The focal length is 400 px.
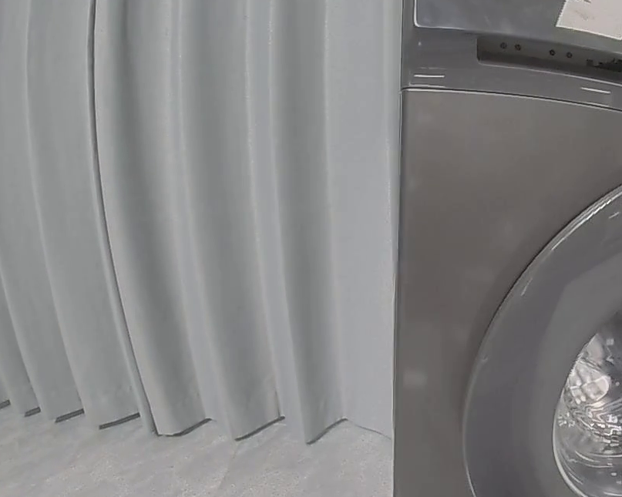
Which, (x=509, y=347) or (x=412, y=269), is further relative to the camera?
(x=412, y=269)

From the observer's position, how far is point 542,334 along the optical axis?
0.876 feet

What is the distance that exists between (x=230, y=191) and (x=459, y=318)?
26.67 inches

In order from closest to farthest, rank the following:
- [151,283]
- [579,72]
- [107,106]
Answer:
[579,72]
[107,106]
[151,283]

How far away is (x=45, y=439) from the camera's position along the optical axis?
1.01 m

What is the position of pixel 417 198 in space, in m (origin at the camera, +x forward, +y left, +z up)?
(0.297, -0.078, 0.039)

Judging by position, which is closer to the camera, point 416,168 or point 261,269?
point 416,168

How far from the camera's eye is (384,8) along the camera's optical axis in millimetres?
719

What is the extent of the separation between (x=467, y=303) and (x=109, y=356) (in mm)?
1009

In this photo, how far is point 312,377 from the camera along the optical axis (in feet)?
3.00

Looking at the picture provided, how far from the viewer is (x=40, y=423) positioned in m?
1.10

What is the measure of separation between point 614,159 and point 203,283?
2.618 ft

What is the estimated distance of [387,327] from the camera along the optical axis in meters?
0.83

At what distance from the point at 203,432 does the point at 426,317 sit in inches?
35.77

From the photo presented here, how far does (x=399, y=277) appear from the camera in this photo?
12.35 inches

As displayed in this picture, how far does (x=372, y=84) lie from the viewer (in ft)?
2.50

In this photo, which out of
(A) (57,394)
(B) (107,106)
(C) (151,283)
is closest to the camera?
(B) (107,106)

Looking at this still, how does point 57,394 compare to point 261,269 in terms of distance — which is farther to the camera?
point 57,394

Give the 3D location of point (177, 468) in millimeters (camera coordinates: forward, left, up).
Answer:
(874, 346, -510)

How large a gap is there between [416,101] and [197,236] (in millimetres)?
668

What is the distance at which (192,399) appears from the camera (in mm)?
1015

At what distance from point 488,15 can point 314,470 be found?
0.90m

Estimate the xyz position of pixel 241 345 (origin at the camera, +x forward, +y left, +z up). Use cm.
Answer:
(94.4, 16.9, -22.4)
